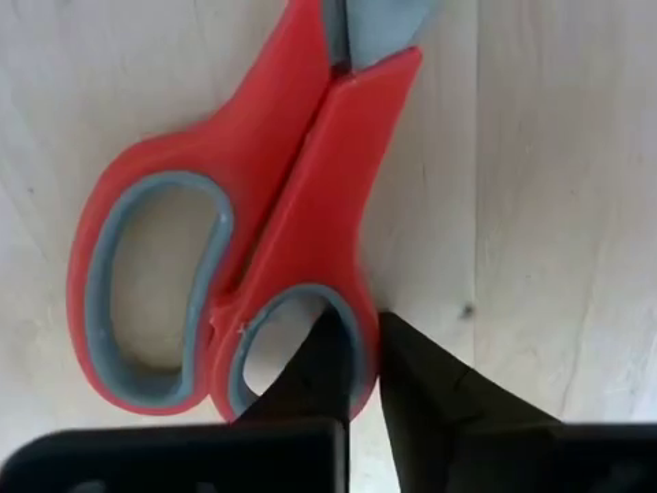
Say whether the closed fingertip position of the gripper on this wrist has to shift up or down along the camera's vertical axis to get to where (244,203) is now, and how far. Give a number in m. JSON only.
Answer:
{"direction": "up", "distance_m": 0.028}

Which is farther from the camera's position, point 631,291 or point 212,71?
point 631,291

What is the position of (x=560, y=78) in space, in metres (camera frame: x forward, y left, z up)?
(0.072, -0.037, 0.027)

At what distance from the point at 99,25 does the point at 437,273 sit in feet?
0.233

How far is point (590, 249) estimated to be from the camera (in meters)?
0.088

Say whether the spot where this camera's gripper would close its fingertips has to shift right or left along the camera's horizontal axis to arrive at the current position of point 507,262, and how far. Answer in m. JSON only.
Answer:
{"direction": "right", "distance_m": 0.027}

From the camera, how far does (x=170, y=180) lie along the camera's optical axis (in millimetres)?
74

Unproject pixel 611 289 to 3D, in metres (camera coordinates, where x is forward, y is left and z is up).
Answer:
(0.093, -0.059, -0.009)

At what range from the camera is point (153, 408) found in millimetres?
93

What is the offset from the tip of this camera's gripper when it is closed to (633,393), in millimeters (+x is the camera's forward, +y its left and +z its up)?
(2, -69, -17)

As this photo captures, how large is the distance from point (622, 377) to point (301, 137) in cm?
9.7

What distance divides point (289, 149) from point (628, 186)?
0.205 ft

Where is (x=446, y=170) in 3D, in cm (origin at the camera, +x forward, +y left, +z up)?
(7.7, -2.0, 1.3)

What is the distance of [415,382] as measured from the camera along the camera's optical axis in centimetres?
7.1

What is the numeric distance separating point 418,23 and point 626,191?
50 millimetres

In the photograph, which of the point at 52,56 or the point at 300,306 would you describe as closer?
the point at 52,56

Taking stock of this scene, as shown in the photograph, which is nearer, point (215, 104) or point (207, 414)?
point (215, 104)

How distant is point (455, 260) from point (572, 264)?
2.5 centimetres

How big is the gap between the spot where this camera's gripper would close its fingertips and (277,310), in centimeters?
2.7

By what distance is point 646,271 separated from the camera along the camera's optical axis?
0.301ft

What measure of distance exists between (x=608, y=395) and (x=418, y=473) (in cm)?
6.8

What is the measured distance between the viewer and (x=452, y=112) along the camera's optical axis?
0.234 ft

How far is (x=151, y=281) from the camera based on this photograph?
0.284 ft

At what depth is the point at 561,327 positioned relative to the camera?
9.8 cm

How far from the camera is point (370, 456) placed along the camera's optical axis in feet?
0.368
